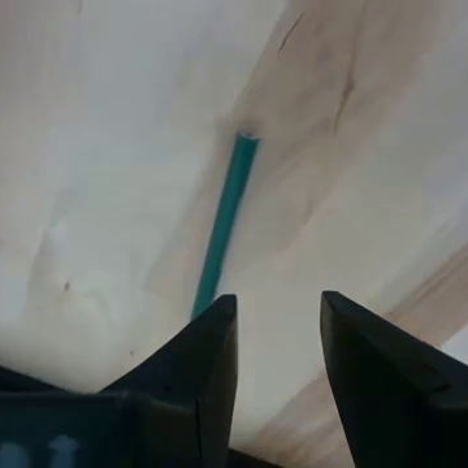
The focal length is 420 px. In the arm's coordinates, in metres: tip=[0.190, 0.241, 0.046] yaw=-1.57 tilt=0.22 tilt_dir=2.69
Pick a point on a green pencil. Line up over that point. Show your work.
Green pencil: at (224, 222)
Spot straight below the gripper: (280, 211)
Error right in the picture: about -0.021 m
Error up in the picture: about -0.006 m
Picture right, in the arm's axes = (cos(yaw), sin(yaw)) = (cos(-1.57), sin(-1.57)) = (0.001, -1.000)
Picture up, in the arm's axes = (-sin(yaw), cos(yaw)) = (1.000, 0.001)
Move = error right * picture right + error up * picture up = -0.021 * (0.001, -1.000) + (-0.006) * (1.000, 0.001) = (-0.006, 0.021) m
New position = tip + move = (0.190, 0.241) + (-0.006, 0.021) = (0.184, 0.262) m
Length of the move = sqrt((-0.006)^2 + 0.021^2) = 0.022 m
Lined up before moving (within 0.02 m)? 0.022 >= 0.02, so no
